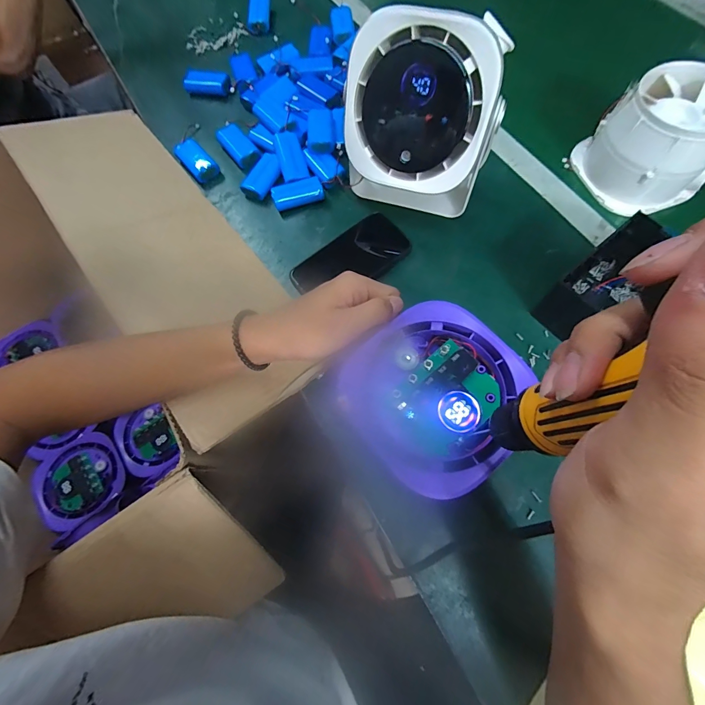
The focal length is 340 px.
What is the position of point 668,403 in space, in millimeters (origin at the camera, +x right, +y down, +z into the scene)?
(68, 11, 74)

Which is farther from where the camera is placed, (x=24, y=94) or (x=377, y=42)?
(x=24, y=94)

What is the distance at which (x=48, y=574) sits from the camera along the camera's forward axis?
286mm

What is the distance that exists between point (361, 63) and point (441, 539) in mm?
455

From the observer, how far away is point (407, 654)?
450mm

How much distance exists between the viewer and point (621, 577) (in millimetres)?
102

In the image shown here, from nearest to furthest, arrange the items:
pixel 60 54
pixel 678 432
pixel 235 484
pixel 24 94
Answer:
pixel 678 432 → pixel 235 484 → pixel 24 94 → pixel 60 54

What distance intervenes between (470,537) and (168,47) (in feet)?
2.825

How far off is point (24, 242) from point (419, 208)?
0.746 meters

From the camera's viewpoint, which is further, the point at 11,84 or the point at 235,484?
the point at 11,84

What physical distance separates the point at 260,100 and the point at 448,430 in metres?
0.527

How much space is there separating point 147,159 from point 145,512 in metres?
0.411

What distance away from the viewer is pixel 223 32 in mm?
602

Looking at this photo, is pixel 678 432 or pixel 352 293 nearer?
pixel 678 432

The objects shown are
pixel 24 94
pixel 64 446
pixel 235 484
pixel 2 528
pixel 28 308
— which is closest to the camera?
pixel 2 528

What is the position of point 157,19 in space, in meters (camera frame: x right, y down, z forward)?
(-0.356, -0.608, 0.626)

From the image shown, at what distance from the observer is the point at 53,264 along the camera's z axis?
0.744 m

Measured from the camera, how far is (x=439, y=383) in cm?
27.6

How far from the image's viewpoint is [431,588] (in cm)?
31.3

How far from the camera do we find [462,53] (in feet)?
0.980

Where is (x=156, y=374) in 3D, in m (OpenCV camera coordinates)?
(-0.170, 0.019, 0.297)

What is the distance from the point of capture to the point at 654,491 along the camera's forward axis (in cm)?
8.0

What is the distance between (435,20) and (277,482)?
0.564 m
